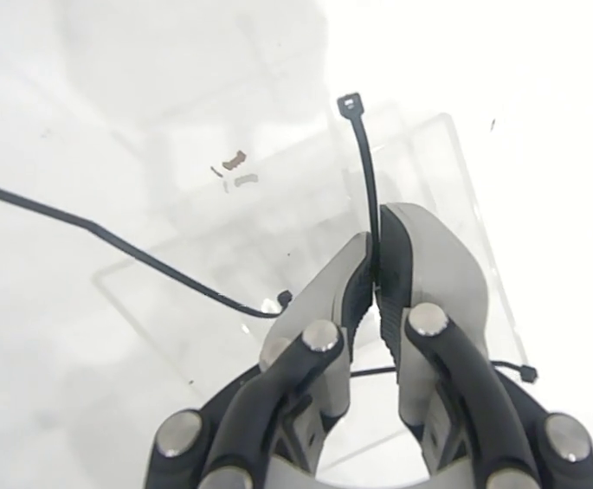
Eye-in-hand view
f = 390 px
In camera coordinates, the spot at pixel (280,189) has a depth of 0.133 meters.
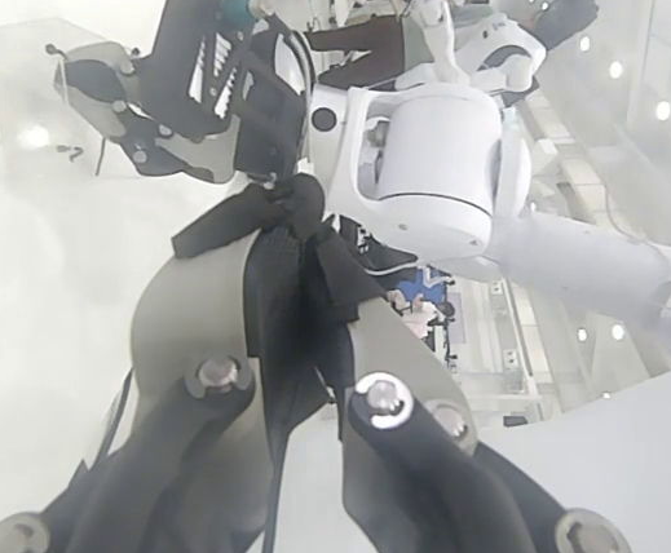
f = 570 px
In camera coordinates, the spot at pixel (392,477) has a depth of 0.085 meters.
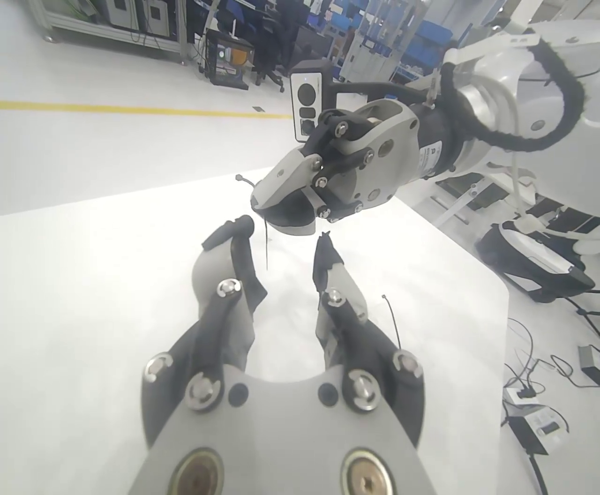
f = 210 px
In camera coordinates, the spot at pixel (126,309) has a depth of 0.233 meters.
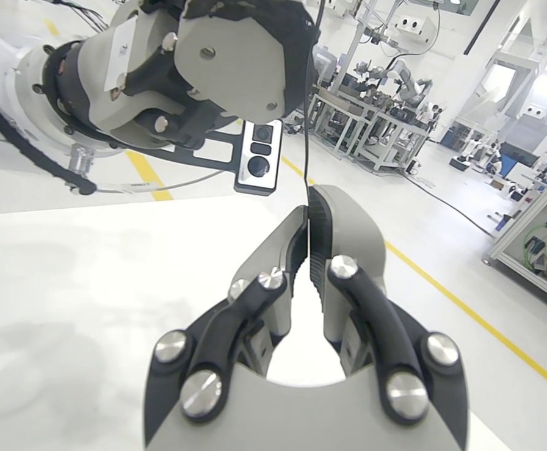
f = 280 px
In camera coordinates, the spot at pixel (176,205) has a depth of 0.583 meters.
